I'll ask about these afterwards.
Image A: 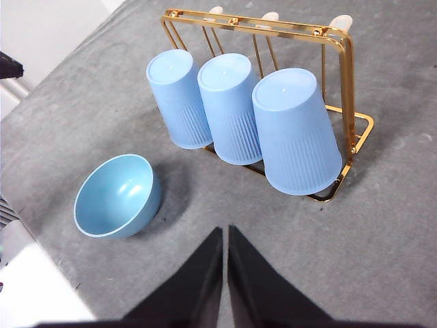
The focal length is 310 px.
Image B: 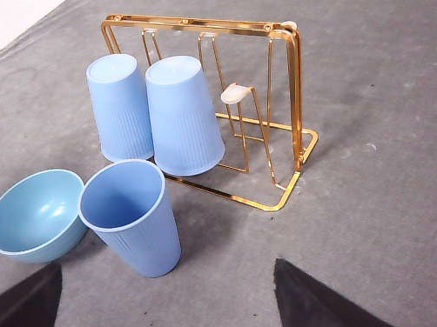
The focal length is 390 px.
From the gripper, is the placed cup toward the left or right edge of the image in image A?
right

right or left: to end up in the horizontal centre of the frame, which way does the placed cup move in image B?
right

